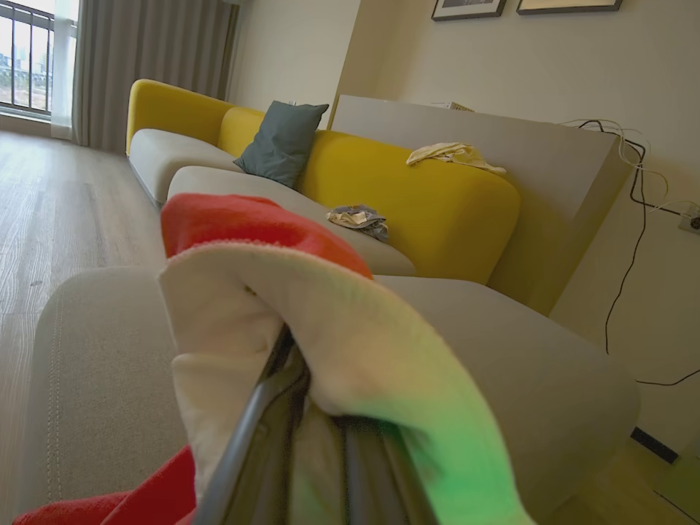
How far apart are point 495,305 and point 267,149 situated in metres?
1.284

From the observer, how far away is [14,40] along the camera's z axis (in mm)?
2440

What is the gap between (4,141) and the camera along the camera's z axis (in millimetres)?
2222

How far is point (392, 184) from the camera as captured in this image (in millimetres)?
1304

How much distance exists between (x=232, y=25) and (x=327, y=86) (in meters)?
1.750

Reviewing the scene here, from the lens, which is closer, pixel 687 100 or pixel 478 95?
pixel 687 100

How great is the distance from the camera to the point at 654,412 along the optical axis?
4.074ft

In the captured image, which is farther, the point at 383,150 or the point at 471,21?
the point at 471,21

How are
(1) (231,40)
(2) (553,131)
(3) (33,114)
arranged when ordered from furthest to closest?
(1) (231,40), (3) (33,114), (2) (553,131)

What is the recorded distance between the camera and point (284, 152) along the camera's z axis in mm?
1672

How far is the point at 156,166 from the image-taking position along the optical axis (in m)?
1.725

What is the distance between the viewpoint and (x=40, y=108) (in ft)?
8.891

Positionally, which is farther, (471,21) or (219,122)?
(219,122)

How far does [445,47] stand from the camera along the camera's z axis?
1.900 m

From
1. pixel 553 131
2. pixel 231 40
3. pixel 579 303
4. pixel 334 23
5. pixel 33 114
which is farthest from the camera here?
pixel 231 40

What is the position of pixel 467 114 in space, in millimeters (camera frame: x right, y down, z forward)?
(438, -552, 1397)

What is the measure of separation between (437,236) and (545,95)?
895 millimetres

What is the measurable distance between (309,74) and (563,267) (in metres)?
1.937

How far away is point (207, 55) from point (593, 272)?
3419mm

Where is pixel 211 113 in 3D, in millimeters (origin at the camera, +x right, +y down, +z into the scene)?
(-1012, -1087, 2544)

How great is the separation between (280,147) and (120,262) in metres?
0.862

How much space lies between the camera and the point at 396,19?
2.150m

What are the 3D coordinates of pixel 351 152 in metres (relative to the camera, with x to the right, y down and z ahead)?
(0.003, -0.454, 1.497)
